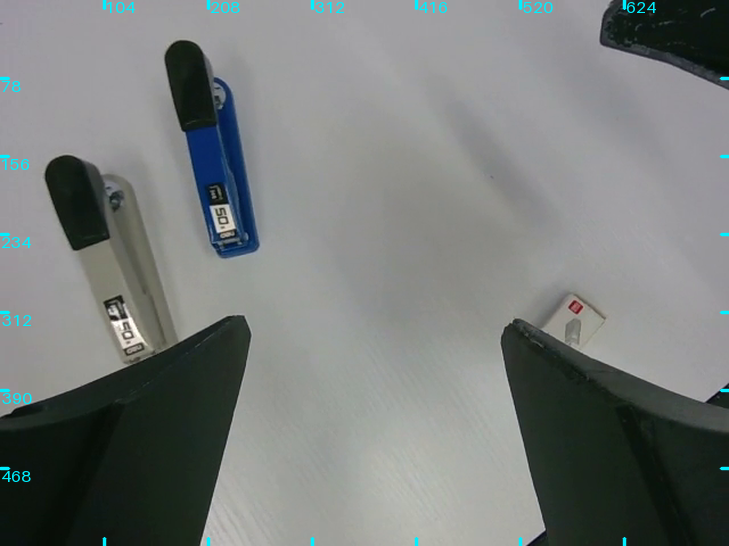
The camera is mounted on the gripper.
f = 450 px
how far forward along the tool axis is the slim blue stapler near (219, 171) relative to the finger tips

172mm.

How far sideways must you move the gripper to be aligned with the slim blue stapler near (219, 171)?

Left: 108mm.

